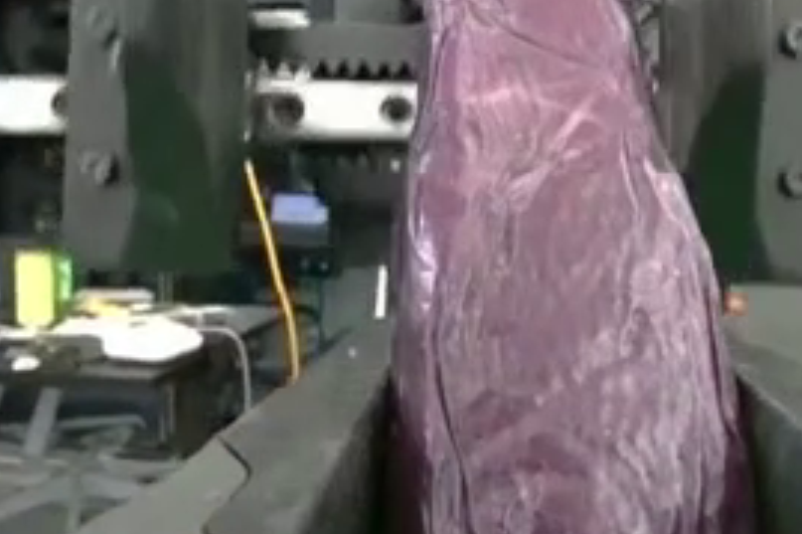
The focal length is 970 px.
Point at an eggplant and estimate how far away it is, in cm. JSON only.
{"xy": [553, 249], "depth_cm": 8.8}
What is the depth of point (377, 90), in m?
0.183
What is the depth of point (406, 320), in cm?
8.9
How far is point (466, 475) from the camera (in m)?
0.081
